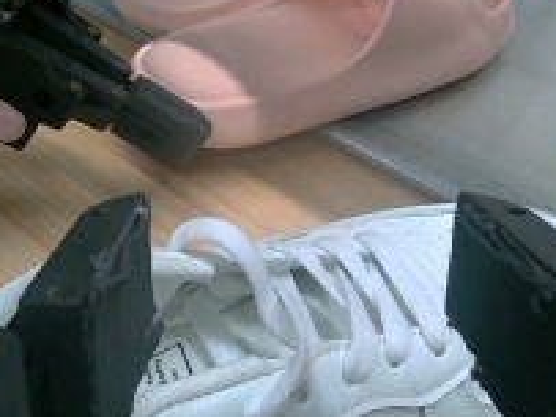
### Tell me the distance between the camera and the point at (149, 64). Answer in cm. Just the number.
31.7

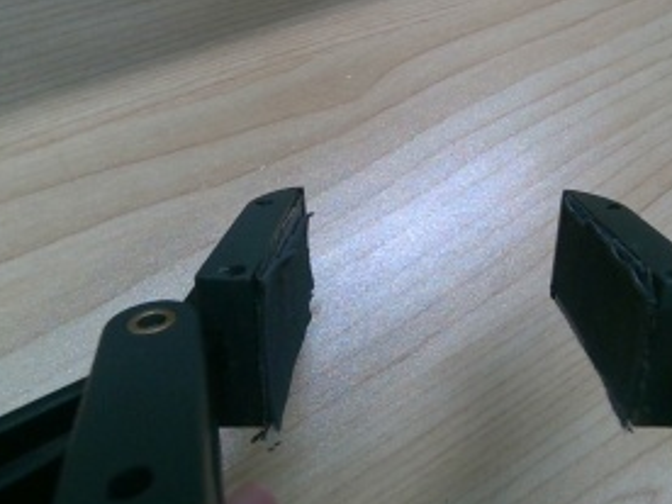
### Tell me the distance between the camera and the point at (456, 200). Answer in cm. Just the number.
13.8

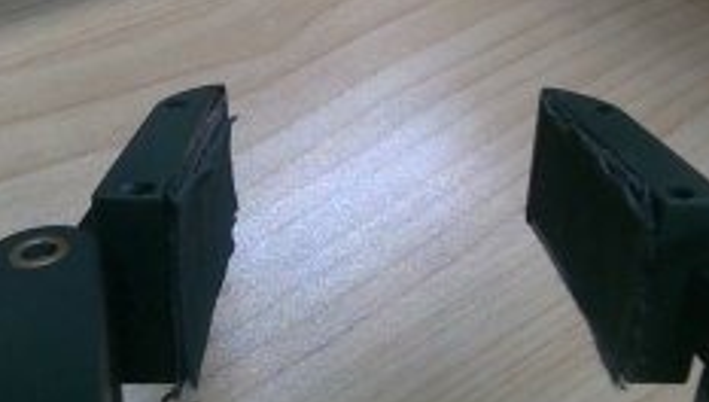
### Tell me the distance between the camera and the point at (272, 385). Answer in cm. Just the number.
12.9

